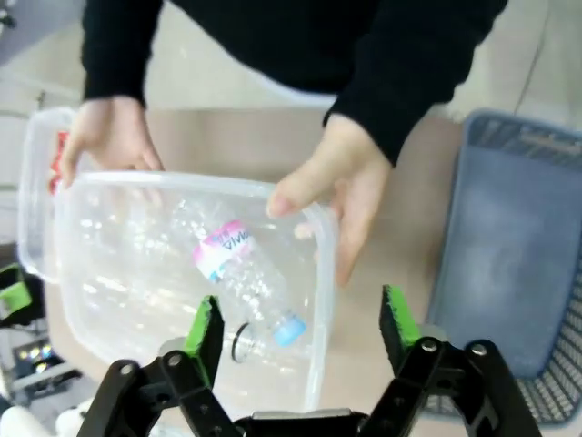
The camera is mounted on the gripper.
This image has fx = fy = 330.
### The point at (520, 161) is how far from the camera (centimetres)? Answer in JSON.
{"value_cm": 33.8}

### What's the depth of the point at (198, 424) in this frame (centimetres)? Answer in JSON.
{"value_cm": 7.2}

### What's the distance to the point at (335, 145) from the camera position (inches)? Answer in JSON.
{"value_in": 7.5}

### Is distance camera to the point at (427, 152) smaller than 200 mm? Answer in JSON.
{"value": false}

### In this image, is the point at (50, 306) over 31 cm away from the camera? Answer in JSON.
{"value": true}

